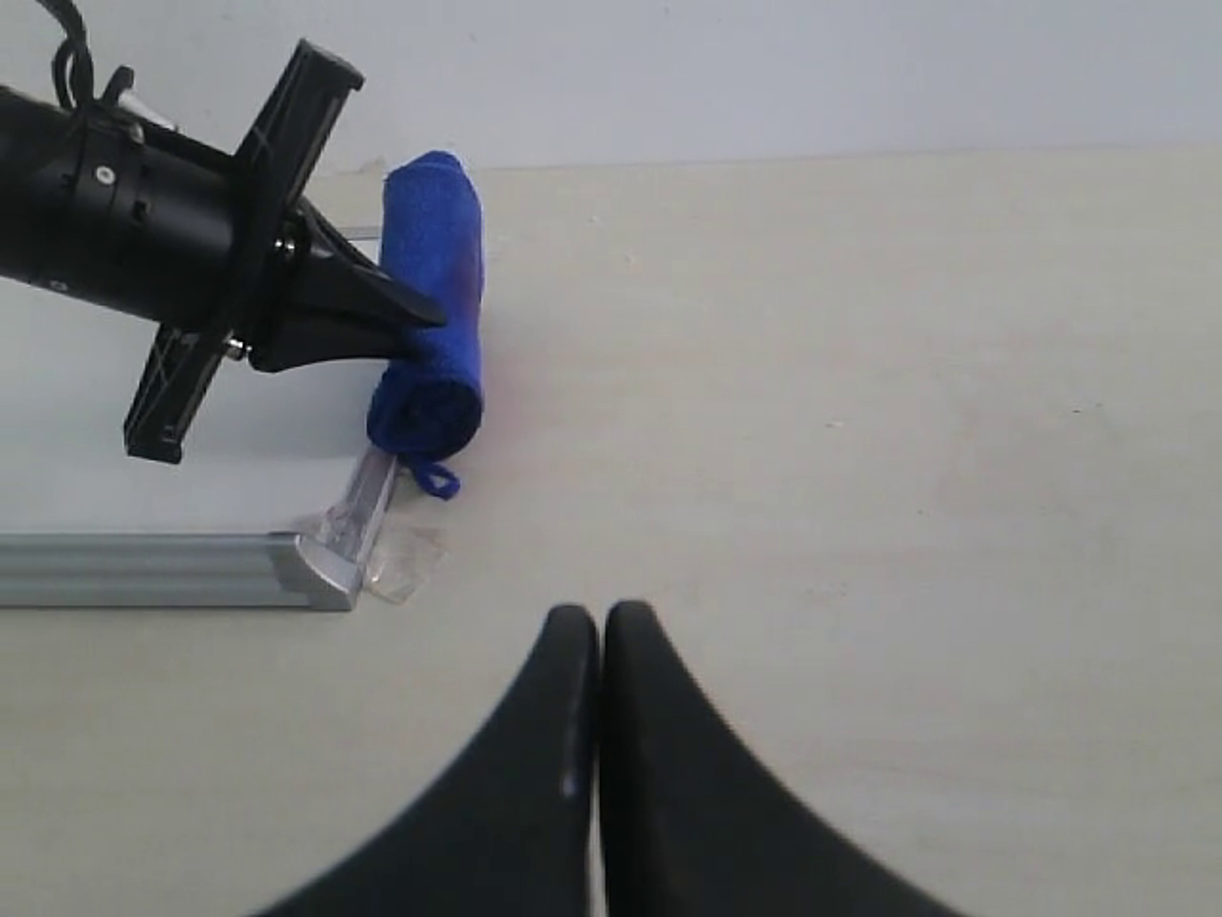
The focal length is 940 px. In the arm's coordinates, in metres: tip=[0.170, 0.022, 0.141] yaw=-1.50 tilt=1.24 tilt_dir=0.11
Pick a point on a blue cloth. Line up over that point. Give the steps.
Blue cloth: pixel (434, 230)
Where the gripper would land: below the image
Gap right in the image: about -0.089 m
Gap up in the image: about 0.324 m
Image right, in the arm's axes = (cos(yaw), sin(yaw)) = (cos(-1.50), sin(-1.50)) = (0.071, -0.997)
Image up, in the arm's axes = (-sin(yaw), cos(yaw)) = (0.997, 0.071)
Move = gap right * image right + gap up * image up = -0.089 * (0.071, -0.997) + 0.324 * (0.997, 0.071) = (0.317, 0.112) m
New position = tip + move = (0.170, 0.022) + (0.317, 0.112) = (0.487, 0.134) m
Distance to move = sqrt(0.317^2 + 0.112^2) = 0.336 m
Lined up before moving (within 0.02 m)? 0.336 >= 0.02, so no
